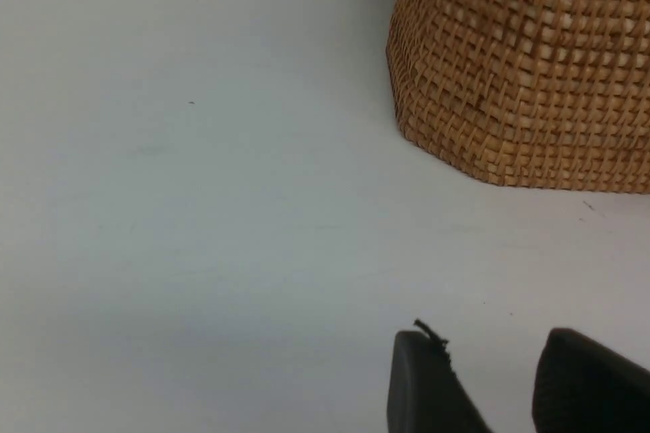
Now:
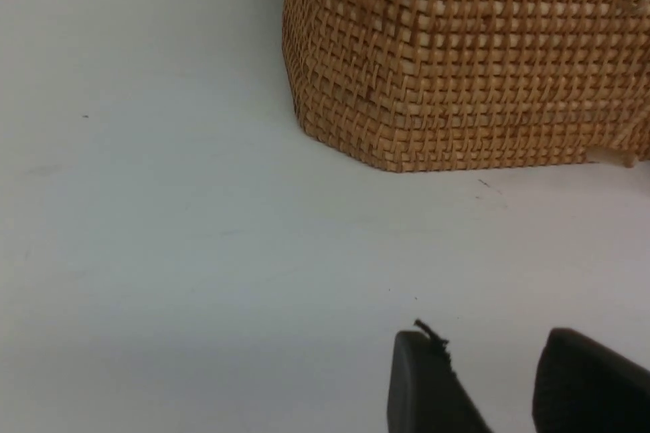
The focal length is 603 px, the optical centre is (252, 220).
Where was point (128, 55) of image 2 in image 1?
[234, 47]
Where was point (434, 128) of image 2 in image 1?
[544, 143]
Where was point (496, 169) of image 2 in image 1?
[602, 193]
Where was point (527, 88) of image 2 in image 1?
[647, 112]
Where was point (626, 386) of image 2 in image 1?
on the gripper
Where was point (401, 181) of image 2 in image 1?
[502, 195]
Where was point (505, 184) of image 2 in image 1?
[612, 208]
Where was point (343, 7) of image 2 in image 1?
[463, 14]
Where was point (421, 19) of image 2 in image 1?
[545, 31]
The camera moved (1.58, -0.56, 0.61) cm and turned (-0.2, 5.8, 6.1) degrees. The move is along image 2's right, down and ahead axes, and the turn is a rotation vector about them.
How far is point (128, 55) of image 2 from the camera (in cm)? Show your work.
Same point in image 1: (234, 47)
Lens distortion: small
Without the rotation = (234, 47) rotated by (0.2, -5.8, -6.1) degrees = (154, 49)
Parallax in x = 154 - 128 = 26 px
Pixels from centre = 154 - 252 = -98 px
Depth = (focal length * move right - pixels from centre * move ahead) / parallax = (603 * 1.58 - (-98) * 0.61) / 26 = (952.74 - (-59.78)) / 26 = 1012.52 / 26 = 38.9 cm
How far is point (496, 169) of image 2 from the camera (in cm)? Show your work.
Same point in image 1: (602, 193)
Lens distortion: small
Without the rotation = (602, 193) rotated by (0.2, -5.8, -6.1) degrees = (520, 160)
Parallax in x = 520 - 496 = 24 px
Pixels from centre = 520 - 252 = 268 px
Depth = (focal length * move right - pixels from centre * move ahead) / parallax = (603 * 1.58 - 268 * 0.61) / 24 = (952.74 - 163.48) / 24 = 789.26 / 24 = 32.9 cm
